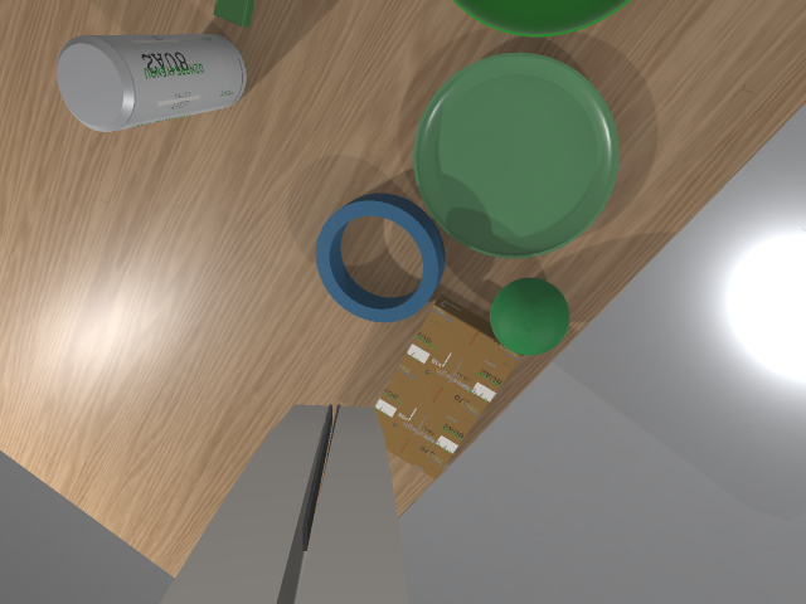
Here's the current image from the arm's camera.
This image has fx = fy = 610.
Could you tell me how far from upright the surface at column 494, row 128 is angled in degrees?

90

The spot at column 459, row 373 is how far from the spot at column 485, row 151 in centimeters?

17.3

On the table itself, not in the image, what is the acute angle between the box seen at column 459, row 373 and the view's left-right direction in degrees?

64

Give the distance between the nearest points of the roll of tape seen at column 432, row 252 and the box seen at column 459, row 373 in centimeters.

0.5

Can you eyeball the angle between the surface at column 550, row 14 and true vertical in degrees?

40

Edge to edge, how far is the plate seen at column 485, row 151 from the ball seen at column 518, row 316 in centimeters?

1.4

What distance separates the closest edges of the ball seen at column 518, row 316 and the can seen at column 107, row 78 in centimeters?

24.4

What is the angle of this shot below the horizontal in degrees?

61

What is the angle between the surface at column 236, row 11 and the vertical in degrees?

90

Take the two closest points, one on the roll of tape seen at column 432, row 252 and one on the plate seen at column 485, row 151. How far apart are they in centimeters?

0.6

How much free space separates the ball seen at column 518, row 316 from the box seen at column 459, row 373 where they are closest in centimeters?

0.7

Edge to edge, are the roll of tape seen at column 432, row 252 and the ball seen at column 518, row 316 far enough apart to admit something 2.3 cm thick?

Yes

